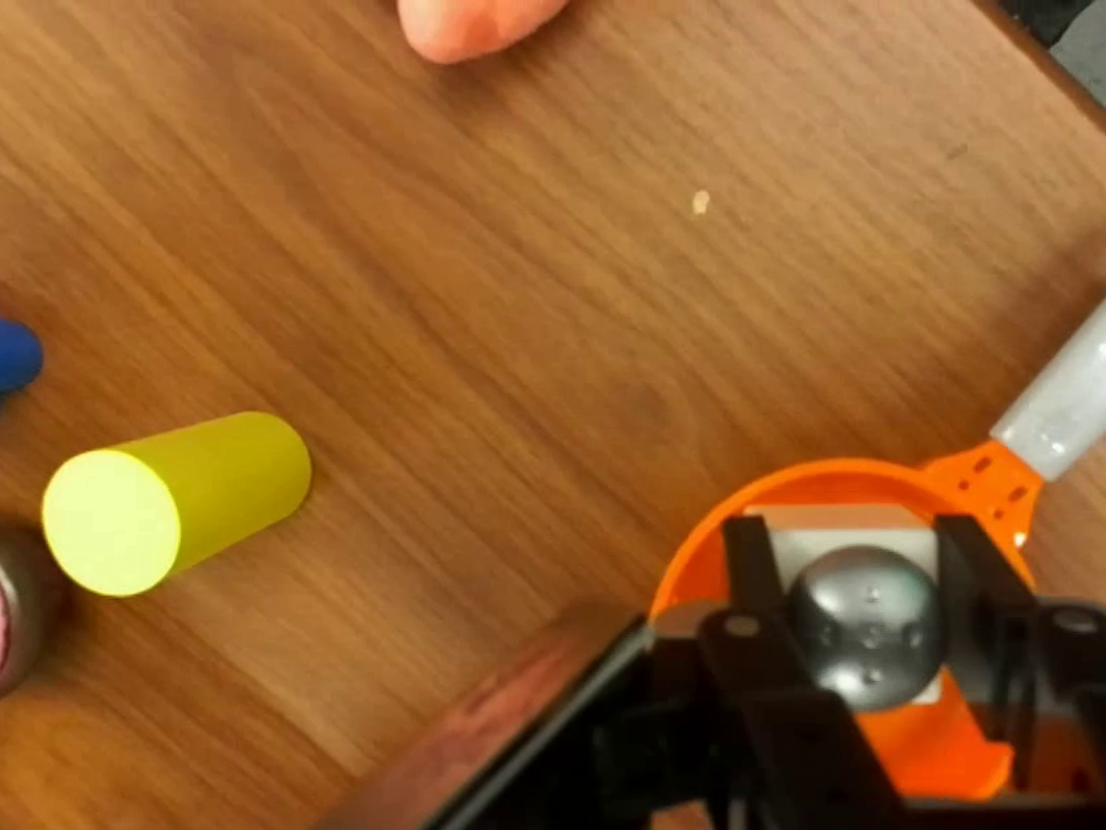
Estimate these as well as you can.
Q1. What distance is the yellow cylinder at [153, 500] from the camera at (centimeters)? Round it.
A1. Its depth is about 20 cm.

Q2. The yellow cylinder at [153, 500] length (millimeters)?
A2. About 62 mm.

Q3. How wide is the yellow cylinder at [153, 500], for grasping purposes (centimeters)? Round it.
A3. The yellow cylinder at [153, 500]: about 3 cm.

